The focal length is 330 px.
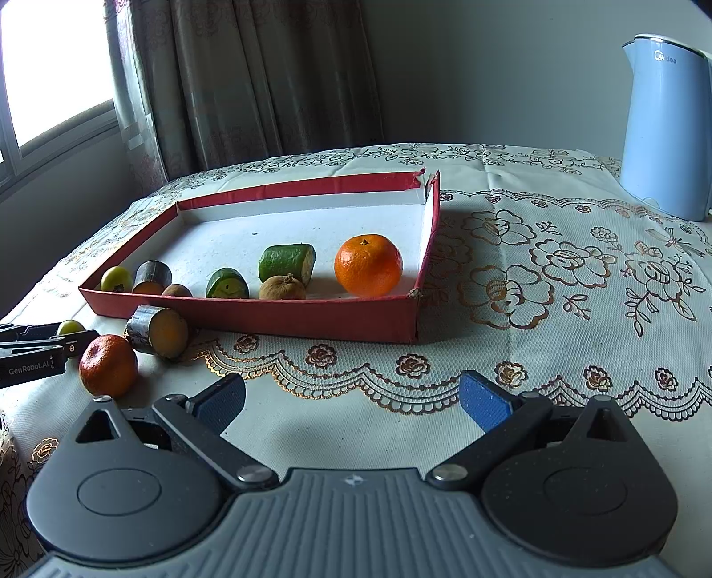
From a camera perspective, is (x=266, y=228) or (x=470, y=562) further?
(x=266, y=228)

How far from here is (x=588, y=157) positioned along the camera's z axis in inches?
16.60

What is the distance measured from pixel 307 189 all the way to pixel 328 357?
0.22m

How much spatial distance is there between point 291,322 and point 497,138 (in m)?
1.07

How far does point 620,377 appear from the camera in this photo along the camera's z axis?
136 mm

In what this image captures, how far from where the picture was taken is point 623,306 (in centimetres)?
17.5

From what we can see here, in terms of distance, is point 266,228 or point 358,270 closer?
point 358,270

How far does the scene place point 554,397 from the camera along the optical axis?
13.8 cm

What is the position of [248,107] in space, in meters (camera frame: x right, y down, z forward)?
(-0.292, -0.531, 0.797)

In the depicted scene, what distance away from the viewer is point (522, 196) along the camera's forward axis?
0.32 m

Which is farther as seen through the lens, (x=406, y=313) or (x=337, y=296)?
(x=337, y=296)

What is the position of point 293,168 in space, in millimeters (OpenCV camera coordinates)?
(-99, -215, 525)

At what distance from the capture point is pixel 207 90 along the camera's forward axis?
67.8 centimetres

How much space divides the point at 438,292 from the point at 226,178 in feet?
1.60

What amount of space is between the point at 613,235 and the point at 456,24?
1.00m

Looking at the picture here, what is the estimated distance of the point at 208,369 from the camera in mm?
193

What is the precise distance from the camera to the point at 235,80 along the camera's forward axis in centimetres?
73.6
